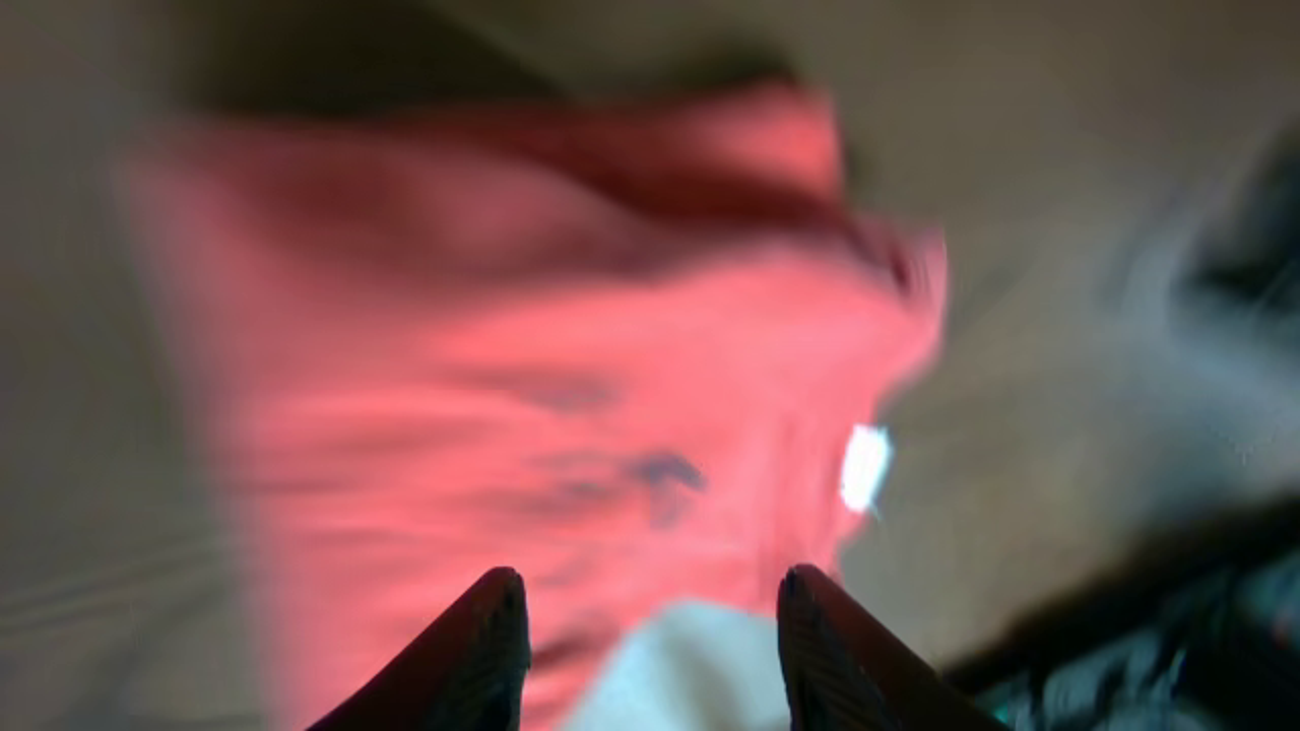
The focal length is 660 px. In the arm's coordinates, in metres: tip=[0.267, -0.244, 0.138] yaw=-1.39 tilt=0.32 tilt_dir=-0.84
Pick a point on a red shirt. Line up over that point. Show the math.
Red shirt: pixel (549, 348)
Where the gripper would land: (542, 354)
Offset right in the image ≈ 0.003 m
Offset up in the image ≈ 0.001 m
Image right, in the arm's axes = (cos(yaw), sin(yaw)) = (cos(-1.39), sin(-1.39)) = (0.180, -0.984)
Image up, in the arm's axes = (-sin(yaw), cos(yaw)) = (0.984, 0.180)
Move = offset right × image right + offset up × image up = 0.003 × (0.180, -0.984) + 0.001 × (0.984, 0.180) = (0.002, -0.003) m
New position = tip + move = (0.267, -0.244) + (0.002, -0.003) = (0.269, -0.247) m
Distance to move = √(0.002² + (-0.003)²) = 0.004 m
Lined up before moving (within 0.02 m)? 0.004 < 0.02, so yes
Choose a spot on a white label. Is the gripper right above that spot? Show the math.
White label: pixel (868, 468)
Where the gripper would land: (542, 354)
Offset right in the image ≈ 0.140 m
Offset up in the image ≈ -0.063 m
Image right, in the arm's axes = (cos(yaw), sin(yaw)) = (cos(-1.39), sin(-1.39)) = (0.180, -0.984)
Image up, in the arm's axes = (-sin(yaw), cos(yaw)) = (0.984, 0.180)
Move = offset right × image right + offset up × image up = 0.140 × (0.180, -0.984) + (-0.063) × (0.984, 0.180) = (-0.037, -0.149) m
New position = tip + move = (0.267, -0.244) + (-0.037, -0.149) = (0.230, -0.393) m
Distance to move = √((-0.037)² + (-0.149)²) = 0.154 m
Lined up (within 0.02 m)? 0.154 ≥ 0.02, so no
